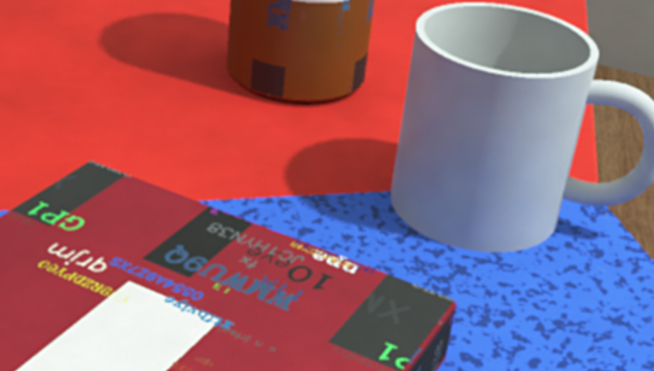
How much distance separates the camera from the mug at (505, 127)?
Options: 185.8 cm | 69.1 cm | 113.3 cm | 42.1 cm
42.1 cm

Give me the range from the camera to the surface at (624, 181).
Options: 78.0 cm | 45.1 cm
45.1 cm

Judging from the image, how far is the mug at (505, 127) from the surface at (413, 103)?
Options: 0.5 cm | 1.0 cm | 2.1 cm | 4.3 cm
4.3 cm

